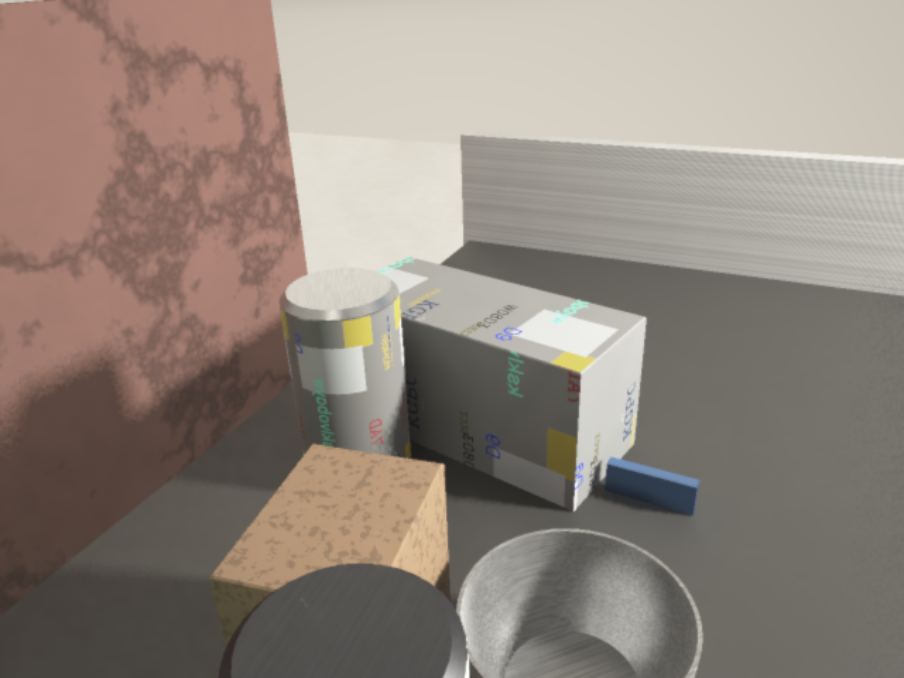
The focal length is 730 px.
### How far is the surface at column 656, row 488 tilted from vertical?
0°.

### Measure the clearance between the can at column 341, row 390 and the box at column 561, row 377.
5 mm.

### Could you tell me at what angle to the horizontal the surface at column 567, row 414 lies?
90°.

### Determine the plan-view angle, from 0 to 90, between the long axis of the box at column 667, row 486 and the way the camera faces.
61°.

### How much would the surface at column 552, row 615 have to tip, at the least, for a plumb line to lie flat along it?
35°.

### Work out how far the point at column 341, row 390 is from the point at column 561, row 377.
119 mm.

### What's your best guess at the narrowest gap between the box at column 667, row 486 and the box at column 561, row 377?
5 mm.

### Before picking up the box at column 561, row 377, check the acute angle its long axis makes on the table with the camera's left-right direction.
37°.

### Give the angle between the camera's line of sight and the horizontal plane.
28°.

